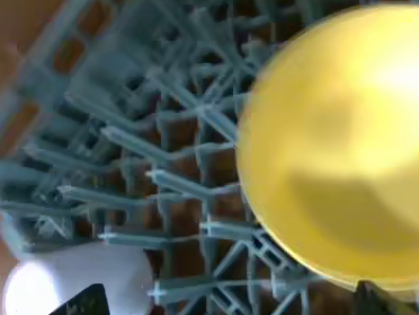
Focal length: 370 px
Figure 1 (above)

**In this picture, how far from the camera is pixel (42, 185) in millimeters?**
376 millimeters

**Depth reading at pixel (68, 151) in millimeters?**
372 millimeters

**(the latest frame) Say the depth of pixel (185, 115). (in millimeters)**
341 millimeters

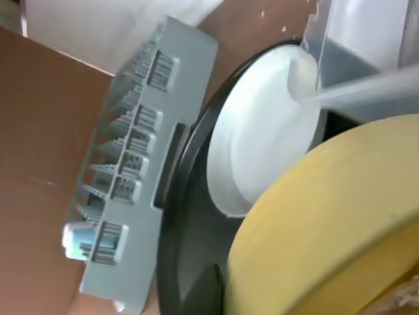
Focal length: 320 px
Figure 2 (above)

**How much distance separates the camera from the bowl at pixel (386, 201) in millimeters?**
57 millimeters

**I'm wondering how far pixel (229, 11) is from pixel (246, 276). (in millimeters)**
604 millimeters

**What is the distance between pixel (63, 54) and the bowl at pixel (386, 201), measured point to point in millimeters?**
1177 millimeters

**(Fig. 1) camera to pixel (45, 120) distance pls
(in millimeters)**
356 millimeters

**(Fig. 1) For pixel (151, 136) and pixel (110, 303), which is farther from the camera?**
pixel (151, 136)

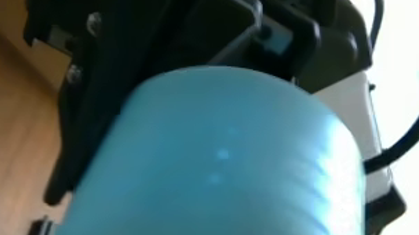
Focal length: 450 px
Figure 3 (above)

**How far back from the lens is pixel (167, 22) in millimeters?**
132 millimeters

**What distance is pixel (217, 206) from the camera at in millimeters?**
81 millimeters

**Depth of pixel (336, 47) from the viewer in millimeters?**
253 millimeters

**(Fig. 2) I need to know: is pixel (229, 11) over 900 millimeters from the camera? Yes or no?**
no

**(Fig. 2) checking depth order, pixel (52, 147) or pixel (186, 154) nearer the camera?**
pixel (186, 154)

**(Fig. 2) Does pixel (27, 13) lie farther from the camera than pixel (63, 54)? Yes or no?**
no

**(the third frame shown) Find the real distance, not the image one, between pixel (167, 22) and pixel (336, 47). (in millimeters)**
148 millimeters

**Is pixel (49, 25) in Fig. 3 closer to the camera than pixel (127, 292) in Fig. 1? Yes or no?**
yes

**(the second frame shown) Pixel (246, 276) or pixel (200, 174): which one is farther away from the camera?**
pixel (200, 174)

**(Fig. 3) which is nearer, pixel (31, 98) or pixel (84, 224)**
pixel (84, 224)

